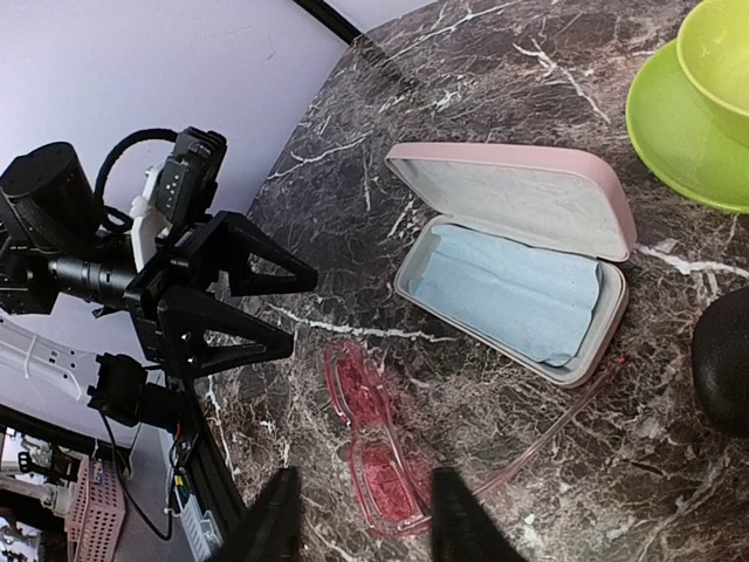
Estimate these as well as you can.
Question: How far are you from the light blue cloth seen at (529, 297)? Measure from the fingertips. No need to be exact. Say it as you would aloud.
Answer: Seventeen centimetres.

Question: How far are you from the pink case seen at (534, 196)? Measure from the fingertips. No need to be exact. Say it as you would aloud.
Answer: Eighteen centimetres.

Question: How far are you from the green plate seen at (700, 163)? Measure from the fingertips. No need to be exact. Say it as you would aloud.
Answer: Twenty-three centimetres.

